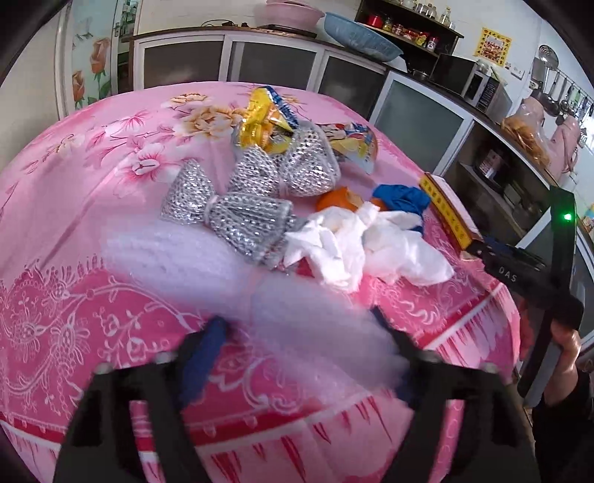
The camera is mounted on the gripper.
| further back: the point at (382, 396) or the point at (439, 280) | The point at (439, 280) |
| distance the point at (144, 290) to the point at (482, 302) | 300 mm |
| distance from camera to the point at (482, 302) | 181 mm |
| closest to lens, the point at (144, 290) or the point at (488, 203) | The point at (144, 290) |
| the point at (309, 278) depth (from camera) | 149 mm |
| the point at (328, 385) camera depth | 105 mm |
